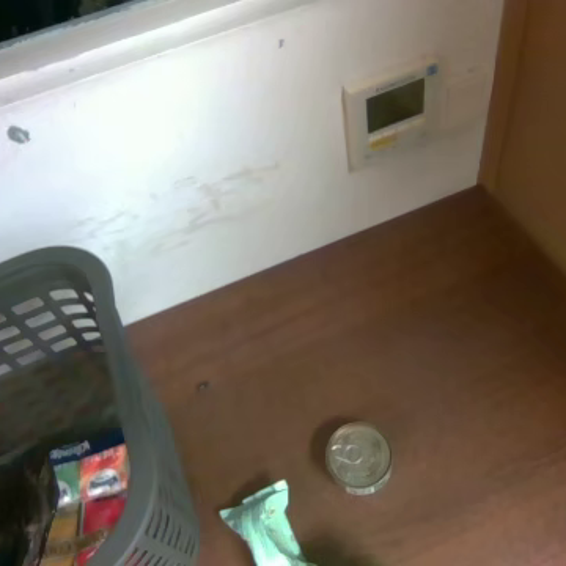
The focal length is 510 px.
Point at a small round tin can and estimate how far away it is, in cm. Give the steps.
Location: (359, 453)
Endpoints: (358, 423), (358, 494)
Apparent size = 494 - 423 = 71 px
True size ≈ 7.7 cm
Distance = focal length · true size / apparent size = 510 · 7.7 / 71 = 55.3 cm
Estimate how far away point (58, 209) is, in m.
0.568
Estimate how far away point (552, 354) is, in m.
0.658
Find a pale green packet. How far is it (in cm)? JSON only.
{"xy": [257, 519], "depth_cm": 53.0}
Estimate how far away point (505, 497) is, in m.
0.563
